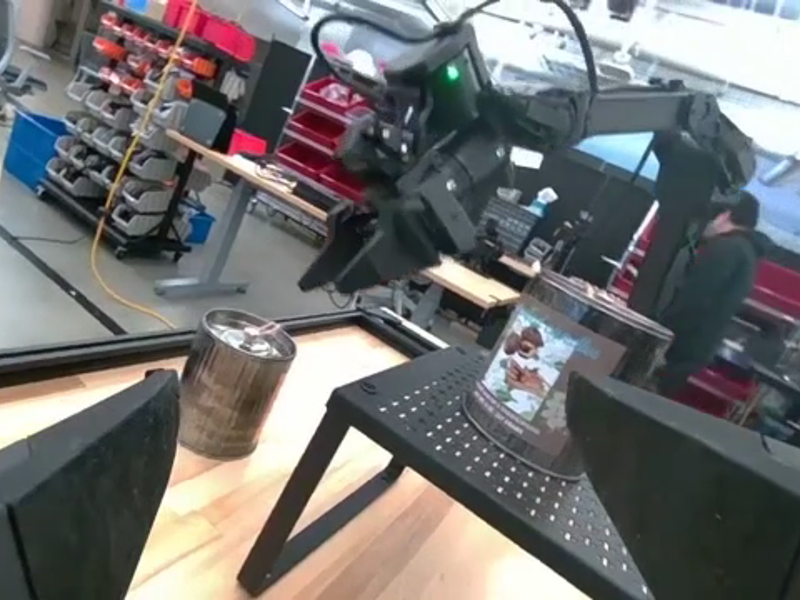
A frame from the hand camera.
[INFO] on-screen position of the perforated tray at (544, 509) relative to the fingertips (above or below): below
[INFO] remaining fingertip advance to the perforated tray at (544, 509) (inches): 3.7
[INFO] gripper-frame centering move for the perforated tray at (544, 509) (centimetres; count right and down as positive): 8.3, 10.8
